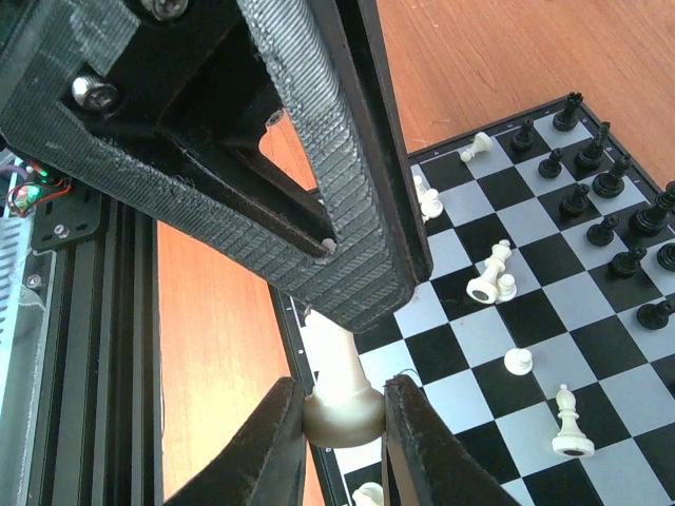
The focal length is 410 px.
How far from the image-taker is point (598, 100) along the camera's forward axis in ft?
1.13

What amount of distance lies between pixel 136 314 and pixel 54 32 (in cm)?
32.0

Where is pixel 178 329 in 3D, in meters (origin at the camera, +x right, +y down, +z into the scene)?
(-0.124, 0.060, 0.320)

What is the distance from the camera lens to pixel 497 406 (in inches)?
9.57

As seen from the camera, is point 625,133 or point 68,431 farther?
point 625,133

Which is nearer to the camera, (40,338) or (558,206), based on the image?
(558,206)

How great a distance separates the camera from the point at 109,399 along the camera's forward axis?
1.008 feet

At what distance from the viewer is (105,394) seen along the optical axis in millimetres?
308

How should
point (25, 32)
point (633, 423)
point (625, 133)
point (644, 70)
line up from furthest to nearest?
point (644, 70) > point (625, 133) > point (633, 423) > point (25, 32)

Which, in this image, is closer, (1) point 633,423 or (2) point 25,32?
(2) point 25,32

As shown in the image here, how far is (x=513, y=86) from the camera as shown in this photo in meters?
0.37

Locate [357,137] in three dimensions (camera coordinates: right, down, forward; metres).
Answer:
(0.003, -0.018, 0.064)

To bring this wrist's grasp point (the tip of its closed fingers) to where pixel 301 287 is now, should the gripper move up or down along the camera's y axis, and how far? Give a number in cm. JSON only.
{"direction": "up", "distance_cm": 2.8}

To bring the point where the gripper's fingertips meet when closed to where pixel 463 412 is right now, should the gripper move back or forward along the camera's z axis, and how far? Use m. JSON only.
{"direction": "forward", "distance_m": 0.149}

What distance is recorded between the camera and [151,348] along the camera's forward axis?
12.84 inches

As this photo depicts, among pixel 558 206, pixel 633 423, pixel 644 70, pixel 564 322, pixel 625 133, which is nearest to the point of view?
pixel 633 423

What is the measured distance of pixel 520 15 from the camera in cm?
40.6

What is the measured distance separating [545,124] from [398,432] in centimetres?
32.8

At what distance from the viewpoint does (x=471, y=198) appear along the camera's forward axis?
307mm

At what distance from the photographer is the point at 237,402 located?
11.32 inches

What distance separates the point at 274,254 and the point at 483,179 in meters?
0.27

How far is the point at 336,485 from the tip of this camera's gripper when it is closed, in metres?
0.18

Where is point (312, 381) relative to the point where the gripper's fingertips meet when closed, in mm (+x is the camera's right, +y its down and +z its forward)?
(-18, 50, 174)

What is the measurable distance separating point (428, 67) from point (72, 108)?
0.39m

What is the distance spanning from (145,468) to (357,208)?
0.996 feet

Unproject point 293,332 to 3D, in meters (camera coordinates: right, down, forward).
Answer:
(-0.031, 0.056, 0.286)

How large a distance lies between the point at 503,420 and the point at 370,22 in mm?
228
